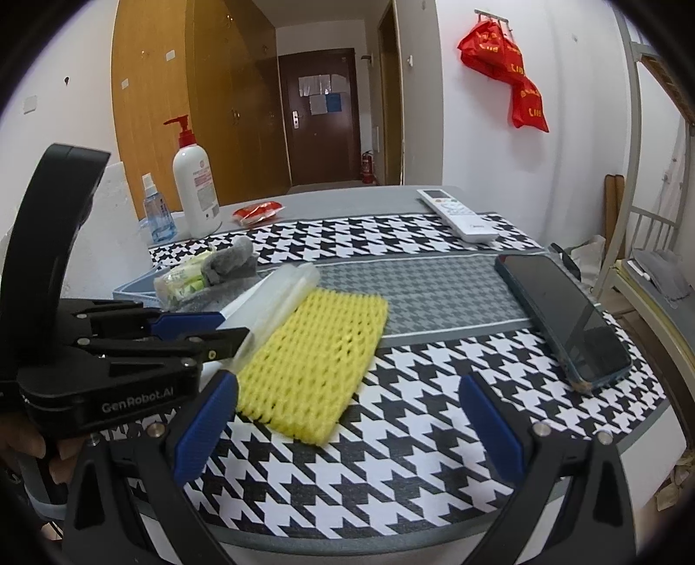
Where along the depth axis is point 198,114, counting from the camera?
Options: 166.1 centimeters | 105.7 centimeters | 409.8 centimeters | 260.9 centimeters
105.7 centimeters
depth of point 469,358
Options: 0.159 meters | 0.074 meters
0.159 meters
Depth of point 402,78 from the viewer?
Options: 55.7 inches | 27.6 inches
55.7 inches
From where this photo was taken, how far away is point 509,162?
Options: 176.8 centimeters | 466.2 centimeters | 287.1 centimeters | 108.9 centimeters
108.9 centimeters
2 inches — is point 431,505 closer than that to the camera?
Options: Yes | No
No
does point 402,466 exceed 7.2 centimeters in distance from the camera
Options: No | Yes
Yes
